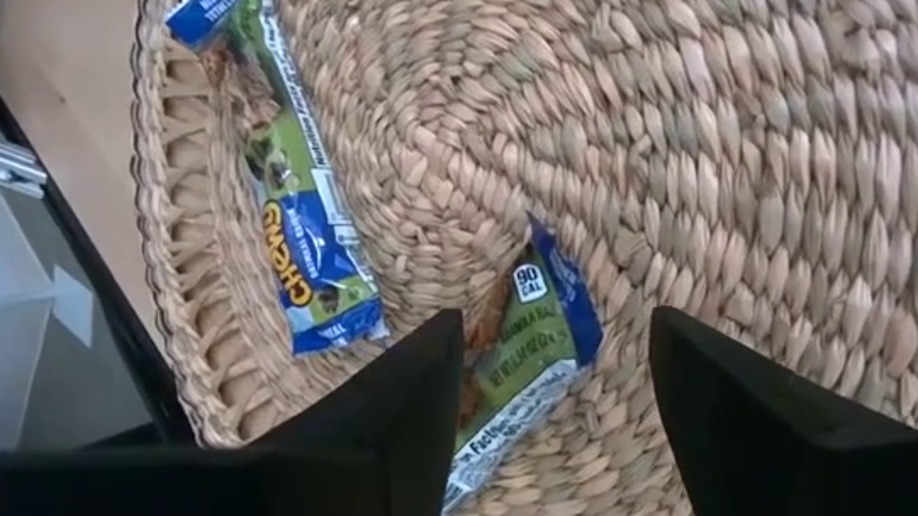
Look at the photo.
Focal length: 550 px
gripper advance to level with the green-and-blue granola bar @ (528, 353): 1.3 centimetres
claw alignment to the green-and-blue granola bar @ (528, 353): 0.6 centimetres left; 1.4 centimetres down
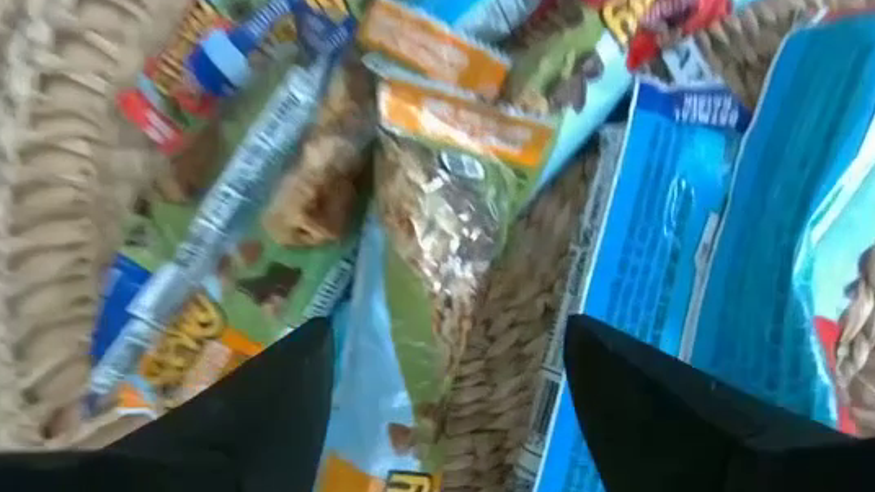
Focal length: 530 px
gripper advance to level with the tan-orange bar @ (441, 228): 1.9 centimetres
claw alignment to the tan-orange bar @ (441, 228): 0.2 centimetres left; 1.7 centimetres up
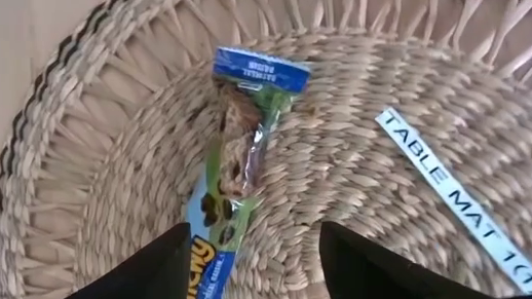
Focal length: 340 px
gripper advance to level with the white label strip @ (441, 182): 4.0 centimetres
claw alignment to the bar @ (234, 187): 0.7 centimetres left; 0.2 centimetres up
